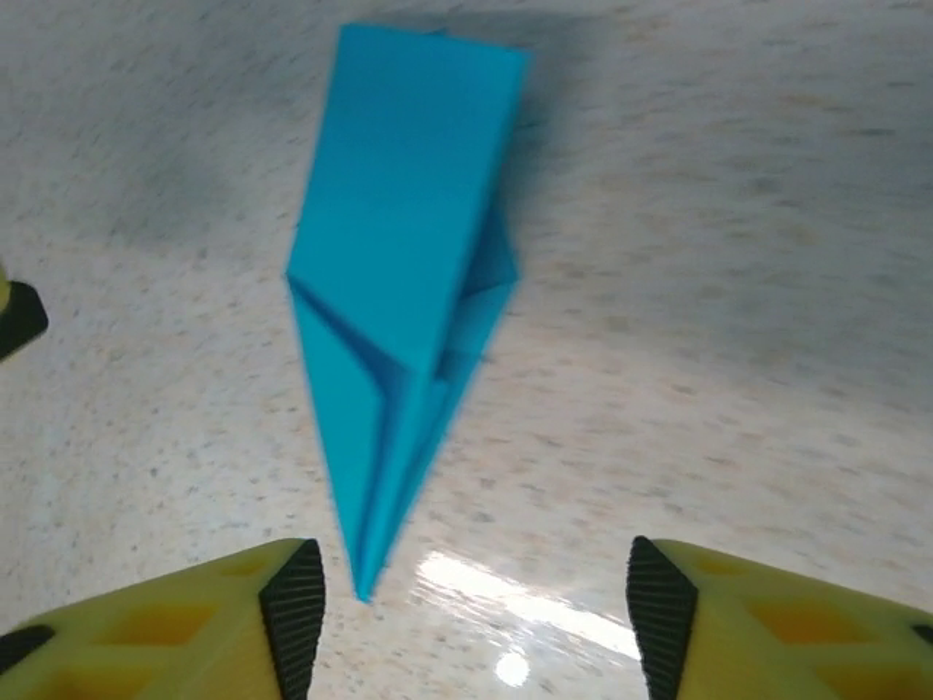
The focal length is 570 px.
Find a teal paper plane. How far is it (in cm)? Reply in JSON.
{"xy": [403, 276], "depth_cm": 18.2}
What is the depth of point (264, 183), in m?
0.238
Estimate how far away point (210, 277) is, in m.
0.251
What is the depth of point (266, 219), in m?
0.238
